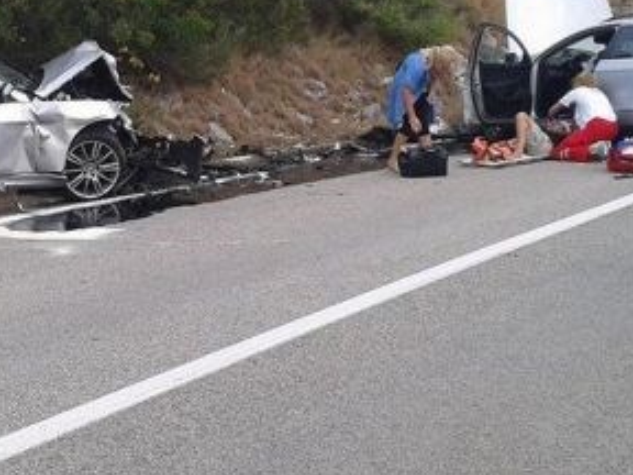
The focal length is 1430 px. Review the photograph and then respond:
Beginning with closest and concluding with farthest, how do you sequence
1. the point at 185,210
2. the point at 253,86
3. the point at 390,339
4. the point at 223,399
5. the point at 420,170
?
the point at 223,399 < the point at 390,339 < the point at 185,210 < the point at 420,170 < the point at 253,86

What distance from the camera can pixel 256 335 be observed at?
7884 millimetres

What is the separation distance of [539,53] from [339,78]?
3.73 m

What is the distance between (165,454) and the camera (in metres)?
5.84

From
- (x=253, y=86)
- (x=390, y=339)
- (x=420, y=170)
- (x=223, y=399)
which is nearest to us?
(x=223, y=399)

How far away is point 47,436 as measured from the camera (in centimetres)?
604

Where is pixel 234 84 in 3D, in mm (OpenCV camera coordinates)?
(-1159, -2157, 20203)

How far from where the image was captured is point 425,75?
15.9 metres

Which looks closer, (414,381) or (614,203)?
(414,381)

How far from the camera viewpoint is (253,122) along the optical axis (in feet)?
64.8

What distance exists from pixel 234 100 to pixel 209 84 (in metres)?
0.44

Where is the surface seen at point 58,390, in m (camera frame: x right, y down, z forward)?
(-1.22, 0.73, 6.77)

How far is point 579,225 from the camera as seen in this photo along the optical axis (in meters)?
12.0

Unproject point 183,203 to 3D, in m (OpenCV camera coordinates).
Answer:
(-1.25, -0.32, 13.44)

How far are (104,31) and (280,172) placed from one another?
279 centimetres

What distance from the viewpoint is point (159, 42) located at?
60.1 feet

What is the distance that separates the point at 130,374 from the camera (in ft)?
23.1

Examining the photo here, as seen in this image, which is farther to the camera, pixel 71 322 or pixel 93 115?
pixel 93 115

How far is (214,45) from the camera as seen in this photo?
19.4 metres

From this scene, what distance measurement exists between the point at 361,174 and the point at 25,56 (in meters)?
4.21

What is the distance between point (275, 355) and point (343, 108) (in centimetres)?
1459

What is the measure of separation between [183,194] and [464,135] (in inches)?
255

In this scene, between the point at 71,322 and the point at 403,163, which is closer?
the point at 71,322
